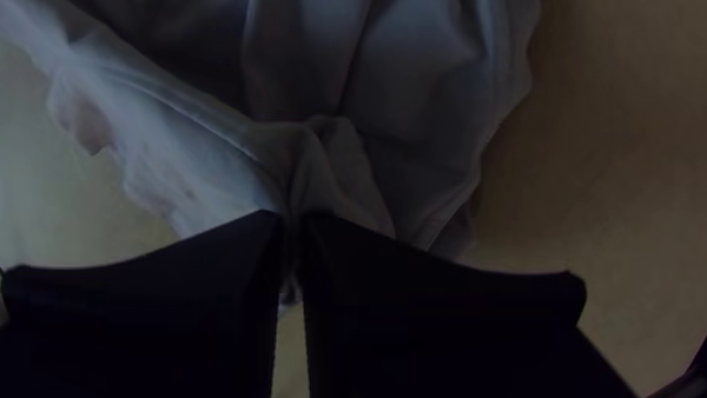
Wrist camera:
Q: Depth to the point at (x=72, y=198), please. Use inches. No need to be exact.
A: 11 inches
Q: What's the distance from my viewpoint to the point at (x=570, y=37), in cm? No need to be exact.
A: 15 centimeters
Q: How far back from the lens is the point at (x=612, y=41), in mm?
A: 146 millimeters
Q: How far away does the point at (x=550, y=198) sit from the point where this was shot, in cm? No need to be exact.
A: 18 centimeters
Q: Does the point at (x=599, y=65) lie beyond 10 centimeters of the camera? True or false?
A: True
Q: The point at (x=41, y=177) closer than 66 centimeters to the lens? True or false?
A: True
